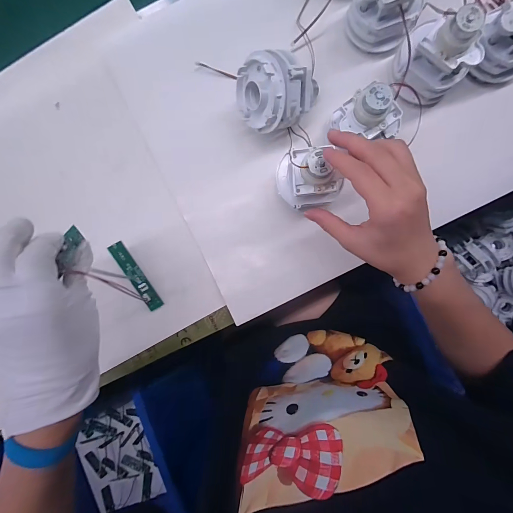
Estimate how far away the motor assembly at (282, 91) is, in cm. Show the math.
Endpoints: (270, 49), (270, 133)
Actual size ~ 8.7 cm
Size in the image = 133 - 49 = 84 px
Focal length ~ 280 px
Distance = focal length * actual size / size in the image = 280 * 8.7 / 84 = 29.0 cm
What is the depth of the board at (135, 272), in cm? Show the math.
Endpoints: (113, 244), (158, 308)
Actual size ~ 9.0 cm
Size in the image = sqrt((158 - 113)**2 + (308 - 244)**2) = 78 px
Distance = focal length * actual size / size in the image = 280 * 9.0 / 78 = 32.3 cm
